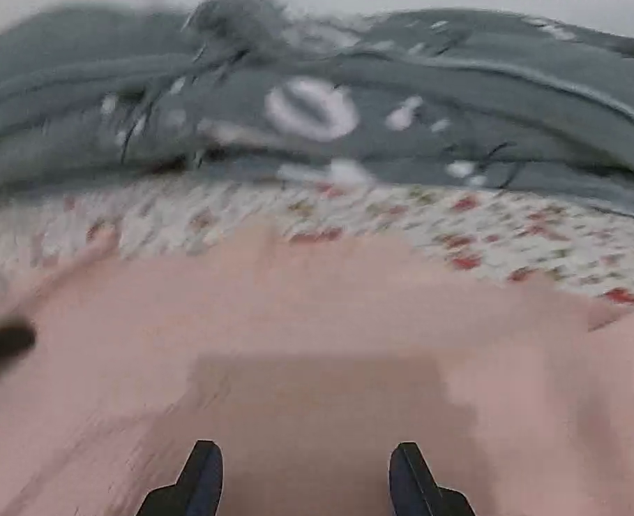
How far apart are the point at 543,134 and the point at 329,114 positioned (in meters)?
0.224

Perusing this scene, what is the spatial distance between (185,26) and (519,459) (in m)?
0.603

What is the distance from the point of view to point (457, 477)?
14.2 cm

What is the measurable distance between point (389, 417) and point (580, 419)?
8.7 centimetres

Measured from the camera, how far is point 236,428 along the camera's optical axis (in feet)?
0.583

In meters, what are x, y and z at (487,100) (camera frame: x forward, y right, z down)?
(0.396, 0.171, -0.168)

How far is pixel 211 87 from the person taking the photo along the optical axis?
1.493 feet

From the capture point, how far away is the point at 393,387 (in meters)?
0.191

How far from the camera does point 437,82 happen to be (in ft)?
1.349

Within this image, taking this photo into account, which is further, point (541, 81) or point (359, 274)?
point (541, 81)

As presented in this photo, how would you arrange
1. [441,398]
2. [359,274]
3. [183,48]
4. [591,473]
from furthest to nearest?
[183,48] > [359,274] > [441,398] > [591,473]

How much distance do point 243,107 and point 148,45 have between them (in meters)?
0.205

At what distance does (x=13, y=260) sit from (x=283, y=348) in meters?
0.348

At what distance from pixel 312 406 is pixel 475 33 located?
0.523 m

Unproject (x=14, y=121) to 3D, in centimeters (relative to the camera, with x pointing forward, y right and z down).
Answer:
(47.6, -41.3, -21.5)

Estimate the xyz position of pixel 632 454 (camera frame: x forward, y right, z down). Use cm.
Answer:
(13.0, 13.4, 7.4)

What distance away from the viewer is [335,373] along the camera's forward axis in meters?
0.204

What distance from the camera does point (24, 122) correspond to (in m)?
0.480

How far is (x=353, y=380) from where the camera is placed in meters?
0.198

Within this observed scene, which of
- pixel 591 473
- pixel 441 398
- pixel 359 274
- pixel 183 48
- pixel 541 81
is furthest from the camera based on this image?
pixel 183 48

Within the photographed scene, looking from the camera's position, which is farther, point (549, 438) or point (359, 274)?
point (359, 274)

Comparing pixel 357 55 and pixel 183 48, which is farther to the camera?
pixel 183 48

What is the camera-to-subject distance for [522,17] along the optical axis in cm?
57.1
